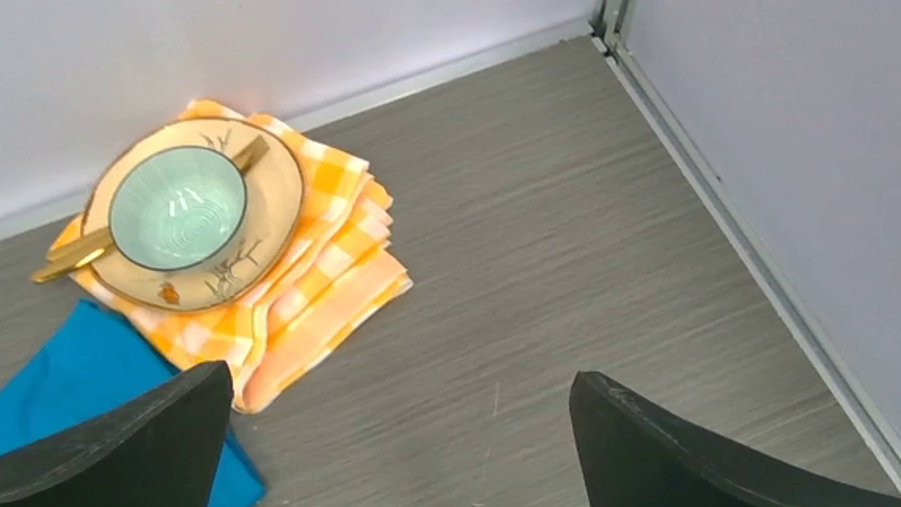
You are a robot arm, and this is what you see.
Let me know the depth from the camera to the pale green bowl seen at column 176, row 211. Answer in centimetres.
About 50.0 cm

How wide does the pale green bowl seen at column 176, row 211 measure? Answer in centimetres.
About 10.6 cm

